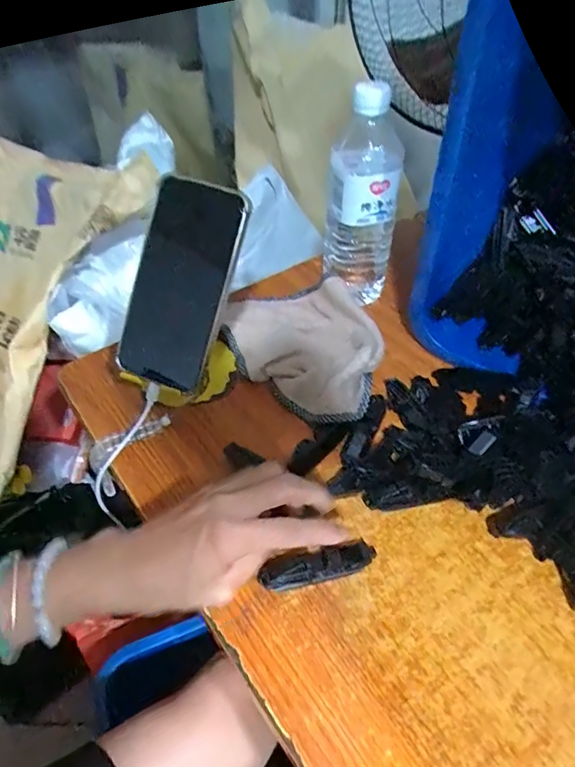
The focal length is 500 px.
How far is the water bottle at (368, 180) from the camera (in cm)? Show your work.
Edge pixels: (381, 80), (351, 293)
True span ≈ 21.5 cm
Span in pixels = √((381 - 351)² + (293 - 80)²) = 215 px
Distance = focal length · true span / span in pixels = 500 · 21.5 / 215 = 50.0 cm
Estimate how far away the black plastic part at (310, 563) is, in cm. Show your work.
Edge pixels: (257, 579), (375, 551)
True span ≈ 8.4 cm
Span in pixels = √((375 - 257)² + (579 - 551)²) = 121 px
Distance = focal length · true span / span in pixels = 500 · 8.4 / 121 = 34.7 cm
